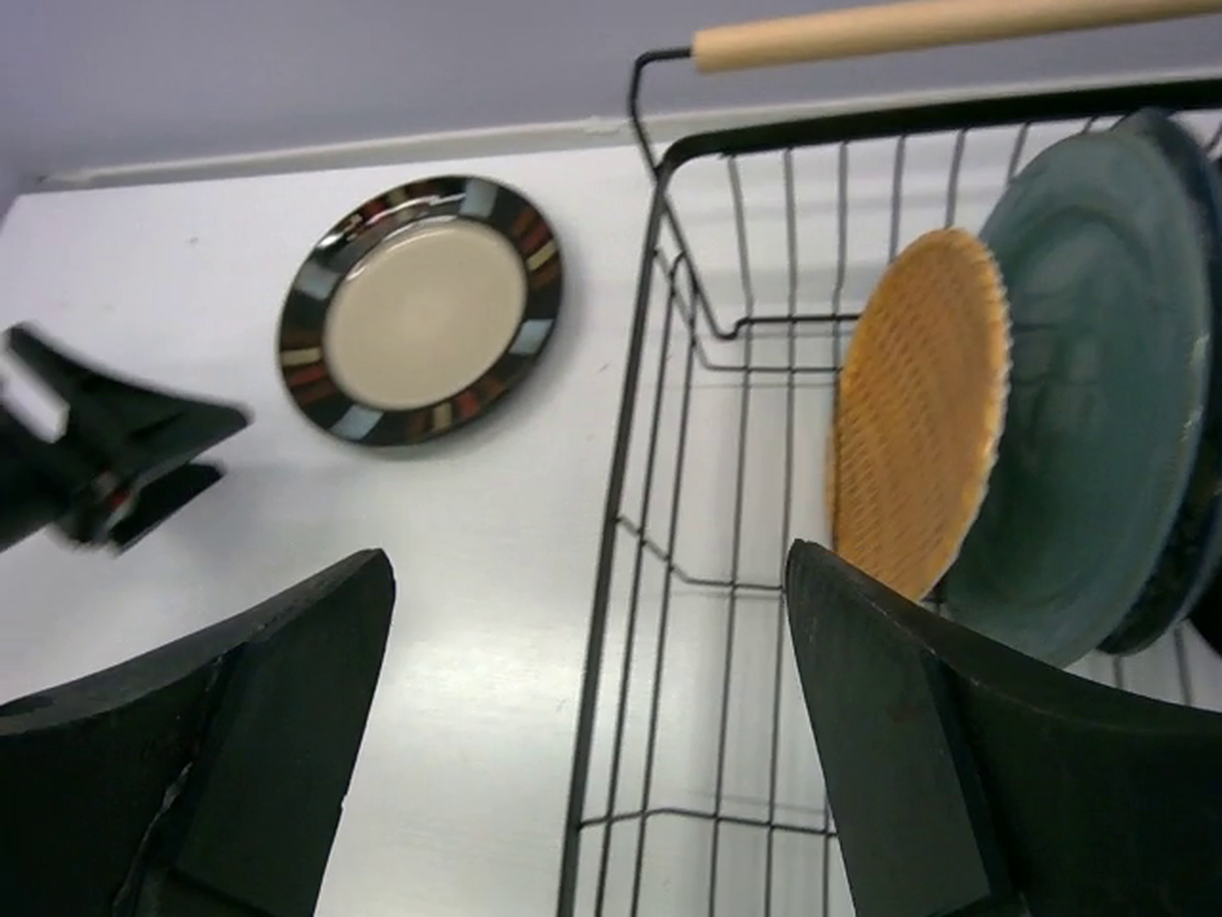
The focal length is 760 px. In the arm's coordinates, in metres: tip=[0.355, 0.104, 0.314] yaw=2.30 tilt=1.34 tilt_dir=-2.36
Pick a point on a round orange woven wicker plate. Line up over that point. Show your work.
Round orange woven wicker plate: at (913, 438)
Spot straight below the gripper: (740, 730)
Error right in the image ≈ 0.099 m
Error up in the image ≈ 0.112 m
Image right, in the arm's axes = (cos(yaw), sin(yaw)) = (cos(2.30), sin(2.30)) = (-0.666, 0.746)
Image up, in the arm's axes = (-sin(yaw), cos(yaw)) = (-0.746, -0.666)
Move = error right × image right + error up × image up = 0.099 × (-0.666, 0.746) + 0.112 × (-0.746, -0.666) = (-0.149, -0.001) m
New position = tip + move = (0.355, 0.104) + (-0.149, -0.001) = (0.206, 0.103) m
Length of the move = √((-0.149)² + (-0.001)²) = 0.149 m
Already lined up (within 0.02 m)? 0.149 ≥ 0.02, so no
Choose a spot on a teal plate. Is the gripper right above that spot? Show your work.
Teal plate: at (1093, 230)
Spot straight below the gripper: (740, 730)
Error right in the image ≈ 0.163 m
Error up in the image ≈ 0.153 m
Image right, in the arm's axes = (cos(yaw), sin(yaw)) = (cos(2.30), sin(2.30)) = (-0.666, 0.746)
Image up, in the arm's axes = (-sin(yaw), cos(yaw)) = (-0.746, -0.666)
Move = error right × image right + error up × image up = 0.163 × (-0.666, 0.746) + 0.153 × (-0.746, -0.666) = (-0.223, 0.020) m
New position = tip + move = (0.355, 0.104) + (-0.223, 0.020) = (0.132, 0.124) m
Length of the move = √((-0.223)² + 0.020²) = 0.224 m
Lined up (within 0.02 m)? 0.224 ≥ 0.02, so no
